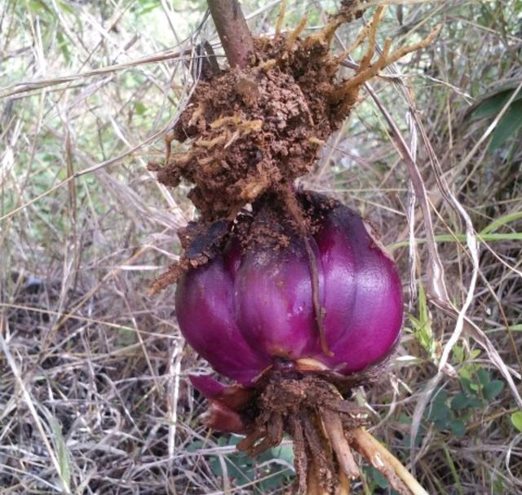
<question>How far is the purple onion-like root vegetable from where the picture was taken?</question>
<answer>35.2 centimetres</answer>
<question>Please tell me how long the clump of soil located at (x=264, y=129) is.</question>
<answer>12.6 centimetres</answer>
<question>Tell me the distance between the clump of soil located at (x=264, y=129) and the purple onion-like root vegetable located at (x=281, y=293).</question>
<answer>5.7 centimetres</answer>
<question>What does the purple onion-like root vegetable measure across?</question>
<answer>7.9 centimetres</answer>
<question>I'd like the distance from the camera to the clump of soil located at (x=264, y=129).</question>
<answer>35.1 centimetres</answer>
